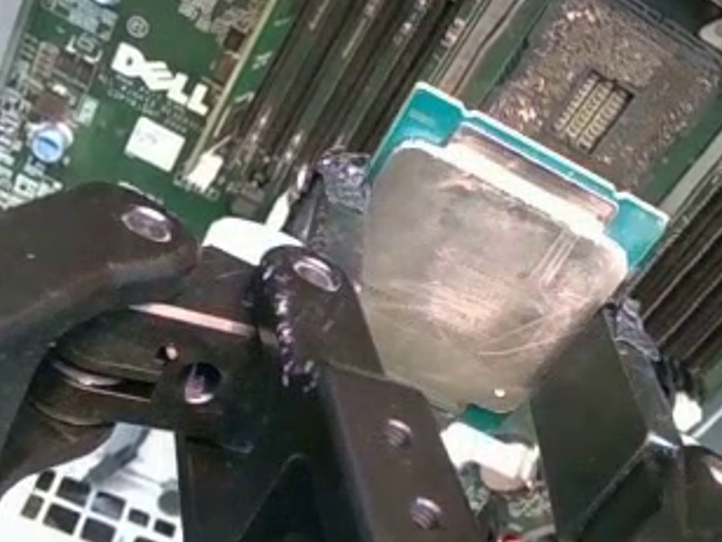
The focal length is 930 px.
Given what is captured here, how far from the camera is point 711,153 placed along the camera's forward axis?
0.811ft

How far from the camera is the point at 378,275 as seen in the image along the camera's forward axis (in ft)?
0.478

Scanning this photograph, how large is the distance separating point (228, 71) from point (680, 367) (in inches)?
6.21

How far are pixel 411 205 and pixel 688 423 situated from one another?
6.75 inches

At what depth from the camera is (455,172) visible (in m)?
0.136

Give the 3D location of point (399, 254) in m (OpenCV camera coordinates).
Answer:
(0.006, -0.002, 0.144)

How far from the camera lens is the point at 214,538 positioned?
9.9 cm

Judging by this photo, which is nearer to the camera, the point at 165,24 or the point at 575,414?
the point at 575,414

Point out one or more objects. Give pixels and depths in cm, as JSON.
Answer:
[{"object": "cpu", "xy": [481, 249], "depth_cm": 14.2}]

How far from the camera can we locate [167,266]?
102 mm

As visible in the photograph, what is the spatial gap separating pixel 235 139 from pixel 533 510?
0.166 metres

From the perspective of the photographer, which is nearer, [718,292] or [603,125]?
[603,125]

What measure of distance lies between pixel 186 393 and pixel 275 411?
0.015 meters

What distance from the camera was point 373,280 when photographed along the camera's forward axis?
5.75 inches

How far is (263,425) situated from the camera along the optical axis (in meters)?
0.100

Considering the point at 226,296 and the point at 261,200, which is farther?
the point at 261,200

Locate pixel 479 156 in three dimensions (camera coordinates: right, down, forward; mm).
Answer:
(18, -17, 138)

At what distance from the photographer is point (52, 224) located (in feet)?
0.317
